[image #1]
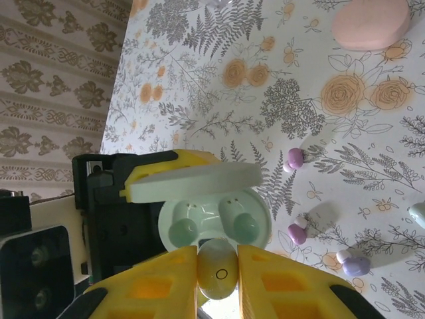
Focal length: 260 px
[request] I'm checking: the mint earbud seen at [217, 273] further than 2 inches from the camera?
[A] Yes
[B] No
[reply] [A] Yes
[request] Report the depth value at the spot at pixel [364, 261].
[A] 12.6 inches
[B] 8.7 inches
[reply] [B] 8.7 inches
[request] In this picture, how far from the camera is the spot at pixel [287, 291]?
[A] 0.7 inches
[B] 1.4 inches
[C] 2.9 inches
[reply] [C] 2.9 inches
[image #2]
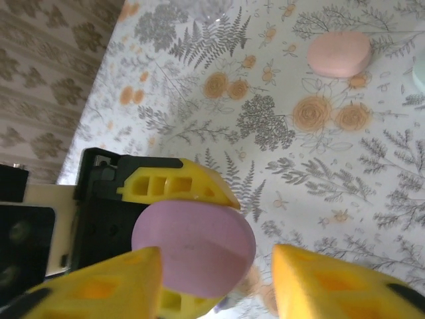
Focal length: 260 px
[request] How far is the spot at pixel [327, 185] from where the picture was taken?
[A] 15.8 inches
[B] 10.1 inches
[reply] [B] 10.1 inches
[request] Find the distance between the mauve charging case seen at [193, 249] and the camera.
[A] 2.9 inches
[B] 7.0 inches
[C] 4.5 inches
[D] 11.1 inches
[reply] [C] 4.5 inches
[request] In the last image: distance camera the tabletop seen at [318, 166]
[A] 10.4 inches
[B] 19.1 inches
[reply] [A] 10.4 inches
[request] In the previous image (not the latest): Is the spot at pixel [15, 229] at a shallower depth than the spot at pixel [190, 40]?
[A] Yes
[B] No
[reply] [A] Yes
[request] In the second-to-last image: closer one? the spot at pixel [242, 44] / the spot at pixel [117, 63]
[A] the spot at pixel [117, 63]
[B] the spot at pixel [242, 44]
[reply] [B] the spot at pixel [242, 44]
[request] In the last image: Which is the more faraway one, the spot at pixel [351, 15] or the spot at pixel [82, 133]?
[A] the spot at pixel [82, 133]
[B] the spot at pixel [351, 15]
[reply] [A] the spot at pixel [82, 133]
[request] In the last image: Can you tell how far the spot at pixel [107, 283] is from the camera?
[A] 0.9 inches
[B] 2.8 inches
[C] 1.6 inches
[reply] [B] 2.8 inches
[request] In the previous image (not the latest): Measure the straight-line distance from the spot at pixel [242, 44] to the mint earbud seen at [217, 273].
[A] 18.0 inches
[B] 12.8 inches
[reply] [B] 12.8 inches
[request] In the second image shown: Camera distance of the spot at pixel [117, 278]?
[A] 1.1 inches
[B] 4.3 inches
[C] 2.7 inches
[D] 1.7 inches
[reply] [C] 2.7 inches
